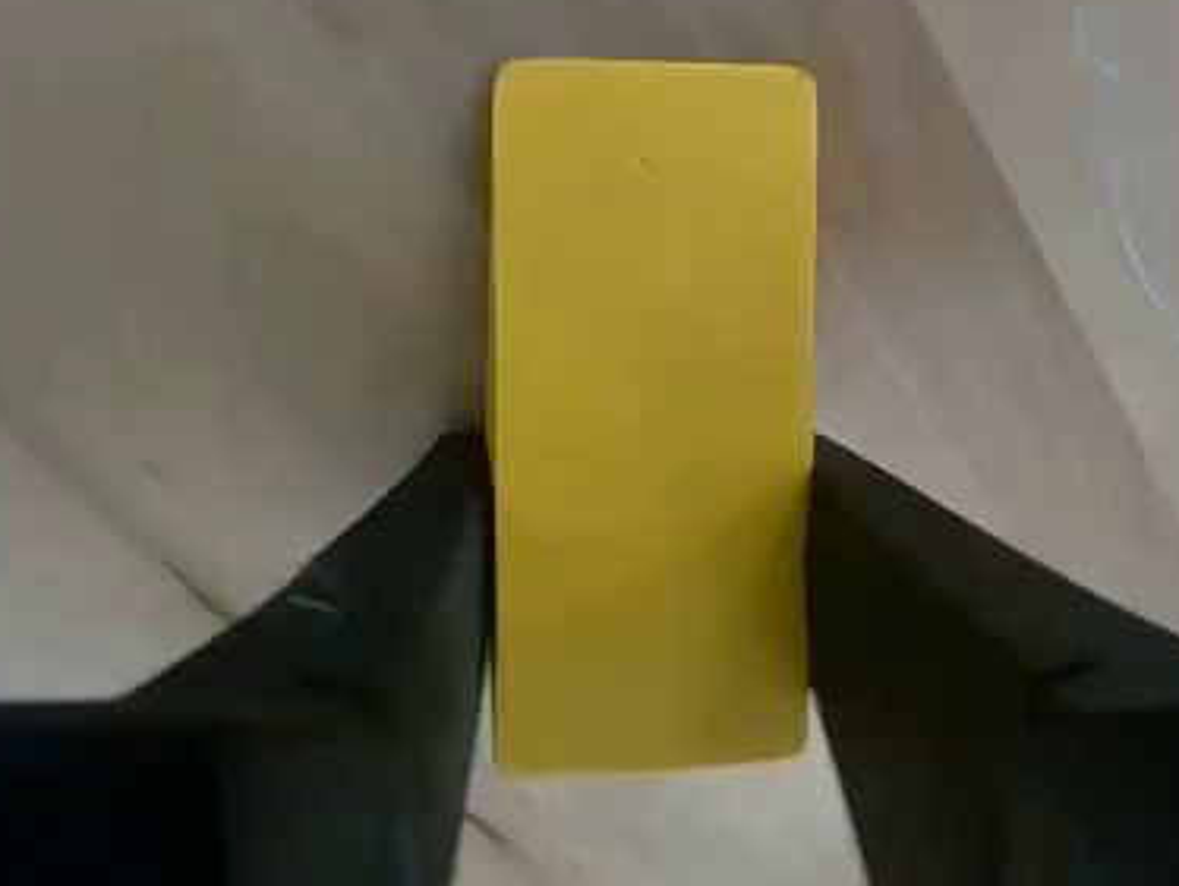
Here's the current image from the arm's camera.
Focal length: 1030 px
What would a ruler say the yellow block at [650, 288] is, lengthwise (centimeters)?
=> I make the yellow block at [650, 288] about 6.2 cm.
